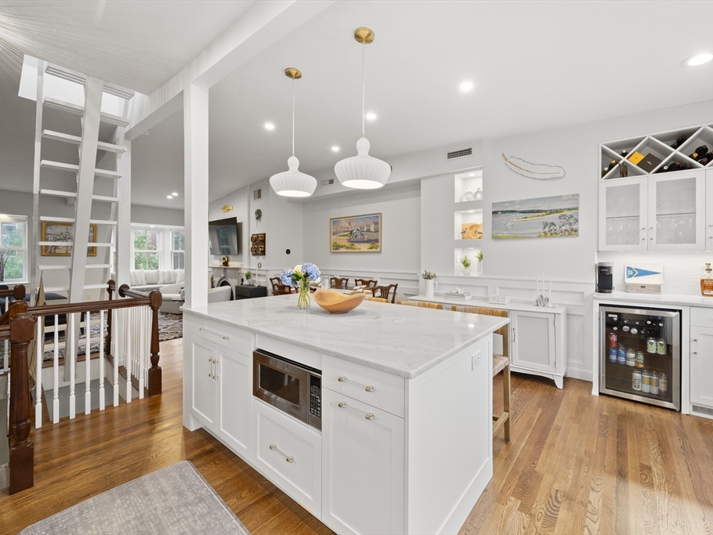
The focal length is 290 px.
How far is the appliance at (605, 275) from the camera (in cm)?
304.5
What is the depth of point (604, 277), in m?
2.986
